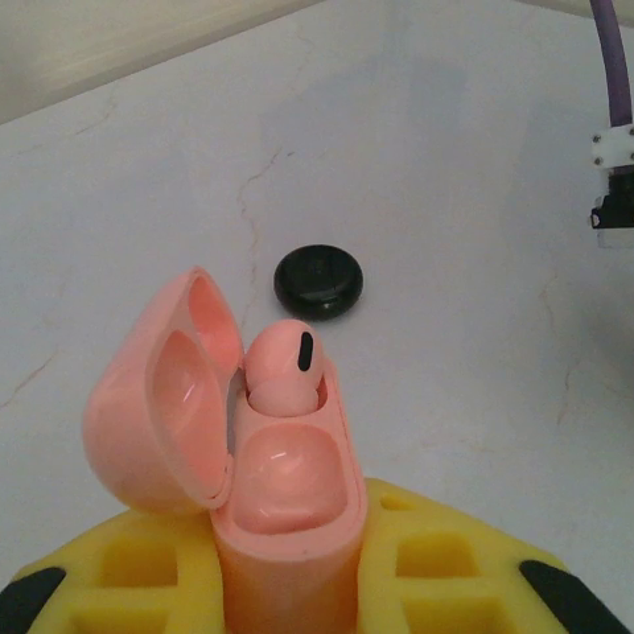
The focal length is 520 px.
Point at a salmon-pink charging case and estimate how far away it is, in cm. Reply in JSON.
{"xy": [285, 501], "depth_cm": 7.0}
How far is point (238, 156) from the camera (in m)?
0.40
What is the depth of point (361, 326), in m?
0.28
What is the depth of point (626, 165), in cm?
20.3
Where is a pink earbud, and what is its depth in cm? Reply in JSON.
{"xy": [285, 359], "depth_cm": 9.3}
